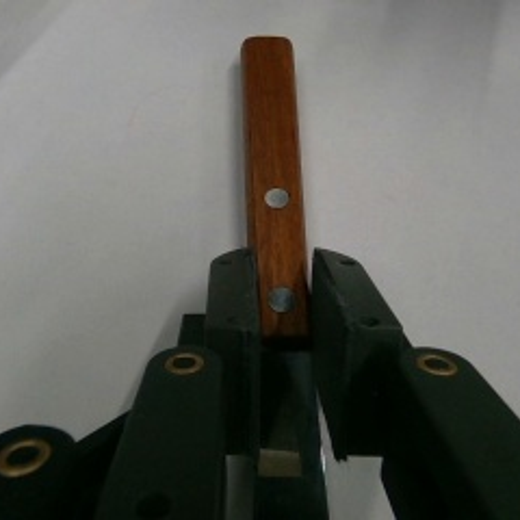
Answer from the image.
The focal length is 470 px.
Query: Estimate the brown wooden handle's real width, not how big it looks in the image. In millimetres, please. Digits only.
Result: 11
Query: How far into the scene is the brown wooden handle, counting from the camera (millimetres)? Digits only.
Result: 95
